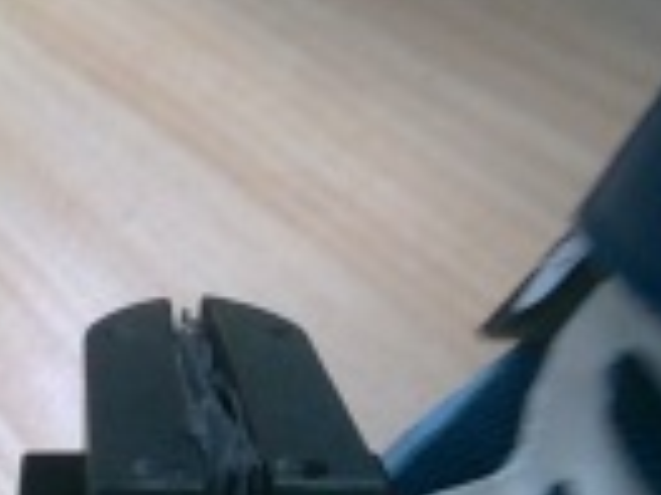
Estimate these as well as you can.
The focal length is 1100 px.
[request] Of the two, point (179,361) and point (532,103), which is closest to the camera?
A) point (179,361) B) point (532,103)
[reply] A) point (179,361)
[request] Give me the range from the camera to point (315,174).
A) 0.340 meters B) 0.518 meters C) 0.222 meters
[reply] C) 0.222 meters
[request] Point (532,103) and point (461,128): distance?
[reply] 0.016 meters
[request] Checking: how far is point (441,78) from my camera right now?
A) 0.241 meters B) 0.446 meters
[reply] A) 0.241 meters
[request] Point (350,209) from point (441,78), distance?
A) 0.041 meters B) 0.189 meters C) 0.088 meters
[reply] A) 0.041 meters
